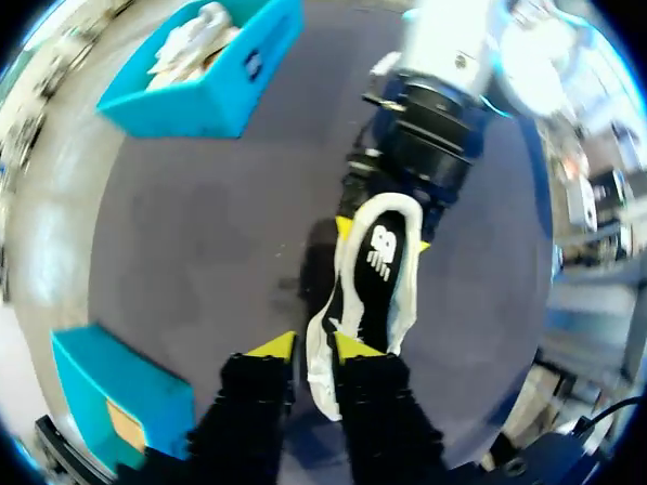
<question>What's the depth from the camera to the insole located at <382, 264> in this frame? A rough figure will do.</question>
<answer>10 inches</answer>
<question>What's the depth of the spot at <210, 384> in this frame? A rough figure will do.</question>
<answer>11 inches</answer>
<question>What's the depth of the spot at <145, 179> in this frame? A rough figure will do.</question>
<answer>13 inches</answer>
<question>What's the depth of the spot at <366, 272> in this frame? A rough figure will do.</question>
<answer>10 inches</answer>
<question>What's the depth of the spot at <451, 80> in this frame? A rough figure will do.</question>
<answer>6 inches</answer>
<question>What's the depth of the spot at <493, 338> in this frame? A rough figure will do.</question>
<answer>11 inches</answer>
